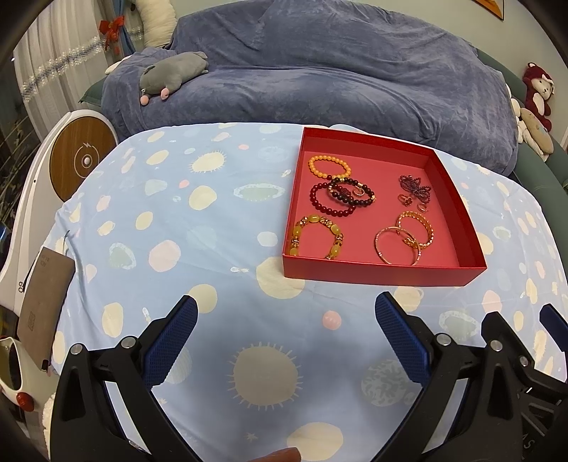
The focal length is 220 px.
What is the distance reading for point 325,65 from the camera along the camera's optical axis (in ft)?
2.905

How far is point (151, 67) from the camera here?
27.20 inches

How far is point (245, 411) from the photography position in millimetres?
147

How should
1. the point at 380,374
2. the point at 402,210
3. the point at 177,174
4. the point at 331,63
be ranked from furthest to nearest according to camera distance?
the point at 331,63 > the point at 177,174 > the point at 402,210 > the point at 380,374

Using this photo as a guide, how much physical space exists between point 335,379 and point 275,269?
0.133m

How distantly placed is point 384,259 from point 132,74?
132.0 cm

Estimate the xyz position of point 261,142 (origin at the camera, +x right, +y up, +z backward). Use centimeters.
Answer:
(-4.4, 16.6, -38.8)

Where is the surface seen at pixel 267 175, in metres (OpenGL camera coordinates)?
(-0.026, 0.085, -0.328)

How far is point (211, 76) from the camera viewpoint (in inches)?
34.77

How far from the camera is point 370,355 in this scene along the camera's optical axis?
0.579 feet

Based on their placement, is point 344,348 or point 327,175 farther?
point 327,175

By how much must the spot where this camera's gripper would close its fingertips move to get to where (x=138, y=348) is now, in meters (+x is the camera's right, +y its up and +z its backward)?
(-0.051, -0.007, 0.074)

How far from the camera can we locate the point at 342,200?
0.293m

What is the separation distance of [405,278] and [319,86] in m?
0.821

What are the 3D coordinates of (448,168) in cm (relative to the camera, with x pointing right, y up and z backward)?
(34.8, 13.3, -35.3)

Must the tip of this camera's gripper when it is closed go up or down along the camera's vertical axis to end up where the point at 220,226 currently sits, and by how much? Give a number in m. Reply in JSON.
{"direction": "up", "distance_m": 0.040}

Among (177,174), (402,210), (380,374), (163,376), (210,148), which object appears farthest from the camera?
(210,148)

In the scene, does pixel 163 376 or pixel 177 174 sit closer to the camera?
pixel 163 376

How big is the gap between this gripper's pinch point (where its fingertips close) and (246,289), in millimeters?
103

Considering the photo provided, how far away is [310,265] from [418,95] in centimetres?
107.5

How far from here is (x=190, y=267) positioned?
0.237m

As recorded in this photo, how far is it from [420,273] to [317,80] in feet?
2.924

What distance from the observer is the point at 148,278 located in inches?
8.92

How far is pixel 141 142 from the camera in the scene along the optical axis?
1.431 ft

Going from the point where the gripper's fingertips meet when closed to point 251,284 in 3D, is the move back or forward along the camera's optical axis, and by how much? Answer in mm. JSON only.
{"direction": "forward", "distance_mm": 95}

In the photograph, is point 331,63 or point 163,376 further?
point 331,63

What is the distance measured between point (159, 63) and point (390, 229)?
1.205 meters
